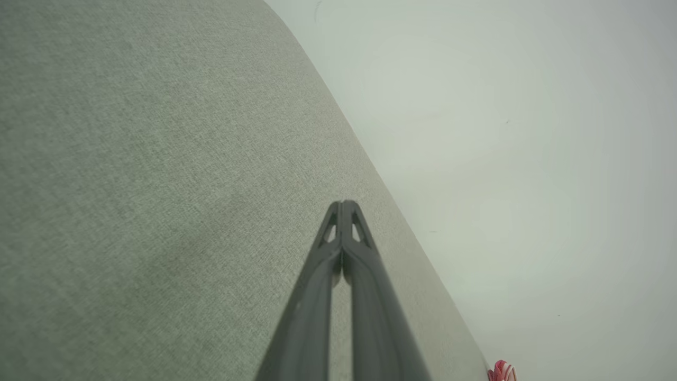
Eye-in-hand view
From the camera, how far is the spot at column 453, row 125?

57.1 cm.

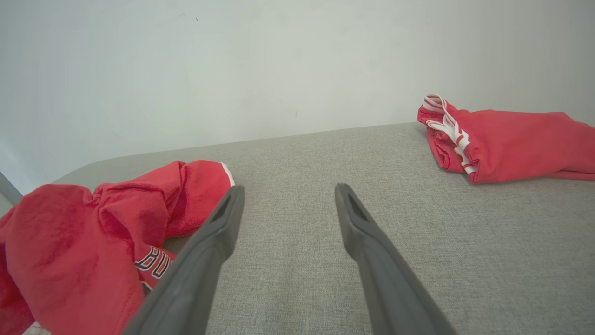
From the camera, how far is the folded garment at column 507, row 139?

24.3 cm.

